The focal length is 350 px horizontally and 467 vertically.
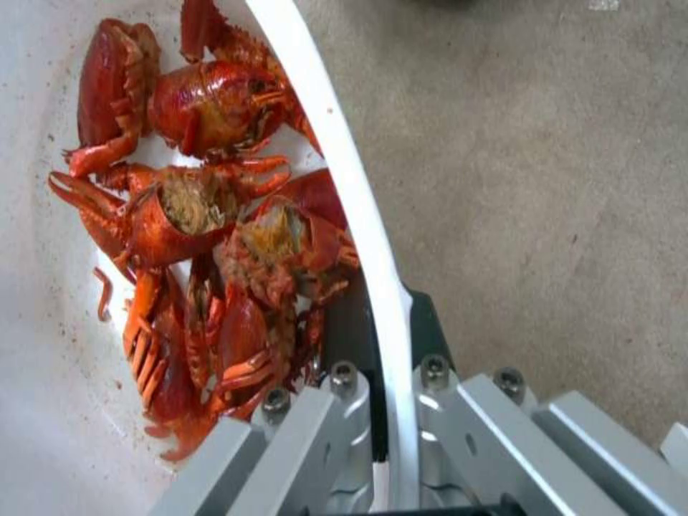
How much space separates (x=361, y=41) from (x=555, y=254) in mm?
524

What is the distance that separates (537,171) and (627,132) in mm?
152

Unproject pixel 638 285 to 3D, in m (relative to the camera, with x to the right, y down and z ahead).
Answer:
(0.540, 0.036, 0.638)

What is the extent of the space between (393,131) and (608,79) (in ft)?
1.307

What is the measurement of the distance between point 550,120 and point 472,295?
29.4 centimetres

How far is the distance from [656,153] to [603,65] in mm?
149

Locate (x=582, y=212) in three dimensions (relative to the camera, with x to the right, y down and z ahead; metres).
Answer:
(0.452, -0.067, 0.660)

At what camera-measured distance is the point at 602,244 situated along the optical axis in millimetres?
652

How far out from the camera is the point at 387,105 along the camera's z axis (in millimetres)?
765

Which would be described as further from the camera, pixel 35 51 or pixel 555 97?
pixel 555 97

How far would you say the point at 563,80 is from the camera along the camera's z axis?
2.147 feet

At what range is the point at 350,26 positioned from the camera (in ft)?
2.560

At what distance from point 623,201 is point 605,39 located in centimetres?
22.3

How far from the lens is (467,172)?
72.1cm

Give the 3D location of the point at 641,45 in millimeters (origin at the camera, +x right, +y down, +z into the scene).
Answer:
(520, -282, 609)

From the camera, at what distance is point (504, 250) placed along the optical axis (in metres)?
0.705

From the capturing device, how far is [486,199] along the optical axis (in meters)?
0.711

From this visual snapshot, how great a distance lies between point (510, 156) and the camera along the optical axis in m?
0.694

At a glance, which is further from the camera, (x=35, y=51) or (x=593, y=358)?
(x=593, y=358)

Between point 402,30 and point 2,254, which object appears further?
point 402,30

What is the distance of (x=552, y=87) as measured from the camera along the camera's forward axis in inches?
26.05
